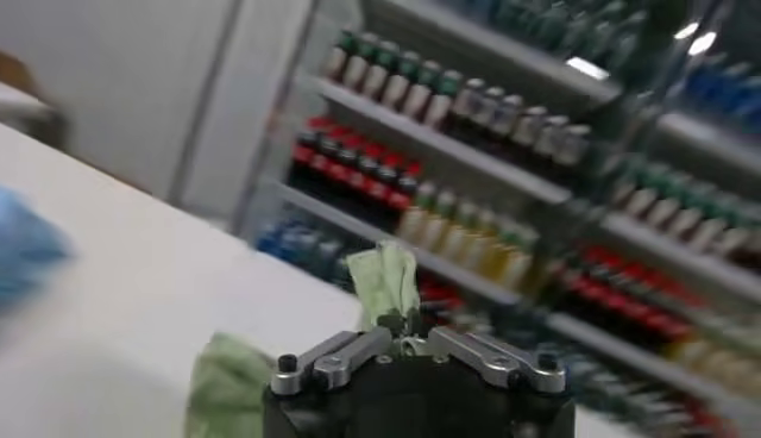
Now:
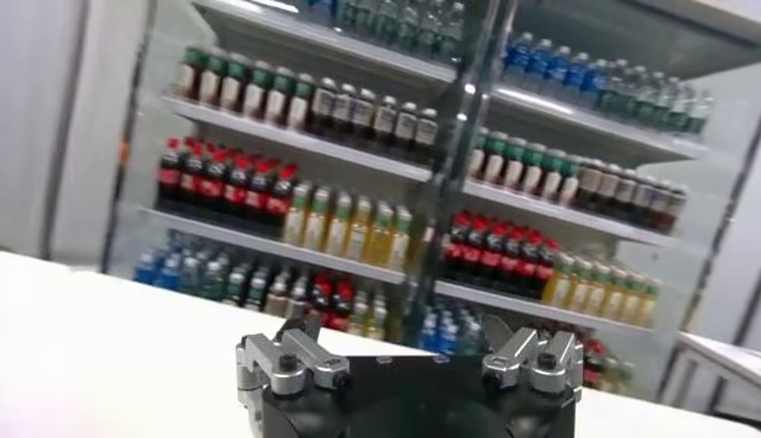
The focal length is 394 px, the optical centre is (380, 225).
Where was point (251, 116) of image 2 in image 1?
[390, 107]
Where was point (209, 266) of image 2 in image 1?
[324, 247]
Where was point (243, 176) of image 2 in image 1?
[371, 166]
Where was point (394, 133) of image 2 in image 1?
[534, 146]
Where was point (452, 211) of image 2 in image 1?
[588, 242]
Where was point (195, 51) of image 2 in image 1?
[348, 35]
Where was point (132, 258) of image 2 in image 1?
[257, 226]
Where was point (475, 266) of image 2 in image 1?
[591, 303]
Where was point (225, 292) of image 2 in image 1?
[333, 274]
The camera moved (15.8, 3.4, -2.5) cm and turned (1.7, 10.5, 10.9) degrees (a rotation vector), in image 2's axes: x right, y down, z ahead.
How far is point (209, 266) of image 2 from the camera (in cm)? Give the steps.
Match in image 1: (324, 247)
Lens distortion: small
Without the rotation = (324, 247) rotated by (-1.7, -10.5, -10.9) degrees = (254, 278)
Parallax in x = 254 - 209 = 45 px
Pixels from centre = 254 - 380 = -126 px
Depth = (focal length * move right - pixels from centre * move ahead) / parallax = (394 * 15.8 - (-126) * (-2.5)) / 45 = (6225.2 - 315) / 45 = 5910.2 / 45 = 131.3 cm
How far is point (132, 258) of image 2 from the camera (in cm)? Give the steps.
Match in image 1: (257, 226)
Lens distortion: small
Without the rotation = (257, 226) rotated by (-1.7, -10.5, -10.9) degrees = (176, 271)
Parallax in x = 176 - 132 = 44 px
Pixels from centre = 176 - 380 = -204 px
Depth = (focal length * move right - pixels from centre * move ahead) / parallax = (394 * 15.8 - (-204) * (-2.5)) / 44 = (6225.2 - 510) / 44 = 5715.2 / 44 = 129.9 cm
